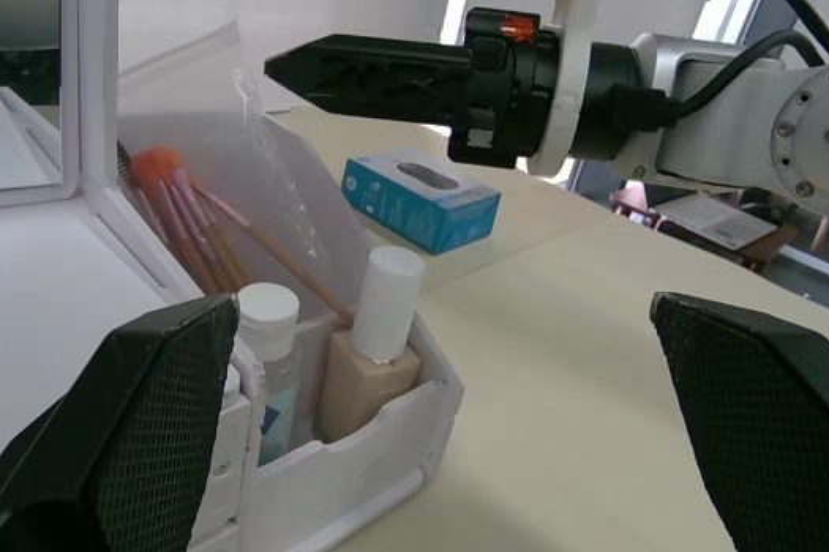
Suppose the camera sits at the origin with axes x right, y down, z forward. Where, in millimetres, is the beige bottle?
(-6, 54, 268)
